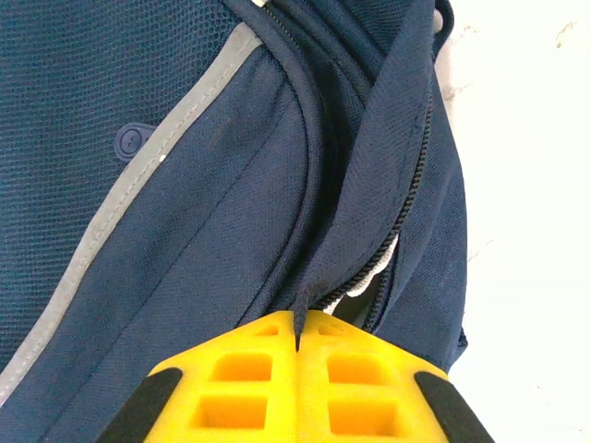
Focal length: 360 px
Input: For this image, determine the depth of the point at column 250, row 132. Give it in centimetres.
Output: Estimated at 15.0 cm.
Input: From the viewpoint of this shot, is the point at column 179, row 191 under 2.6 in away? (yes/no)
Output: no
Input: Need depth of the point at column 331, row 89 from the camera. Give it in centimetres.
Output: Approximately 15.3 cm.
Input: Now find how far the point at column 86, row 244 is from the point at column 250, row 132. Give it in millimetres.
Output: Close to 81 mm.
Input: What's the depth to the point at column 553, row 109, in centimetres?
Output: About 17.0 cm from the camera.
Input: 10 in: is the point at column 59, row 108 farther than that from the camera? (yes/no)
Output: no
